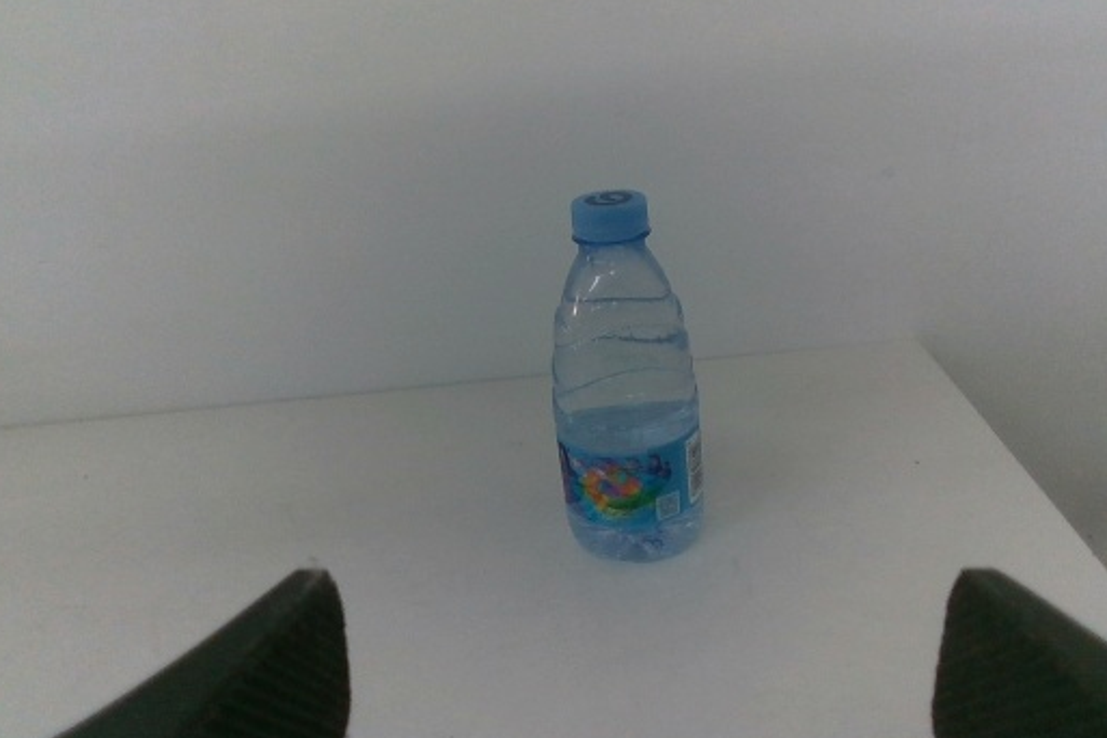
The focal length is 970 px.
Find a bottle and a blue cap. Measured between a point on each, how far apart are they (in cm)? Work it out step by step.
Bottle: at (622, 352), depth: about 40.6 cm
Blue cap: at (607, 210), depth: about 39.3 cm
Offset in the image plane: about 5.7 cm
Depth offset = 40.6 - 39.3 = 1.3 cm
Total distance = sqrt(offset in the image plane^2 + depth offset^2) = sqrt(5.7^2 + 1.3^2) = 5.8 cm
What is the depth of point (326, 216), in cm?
62.1
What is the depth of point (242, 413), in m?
0.659
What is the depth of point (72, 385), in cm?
67.7
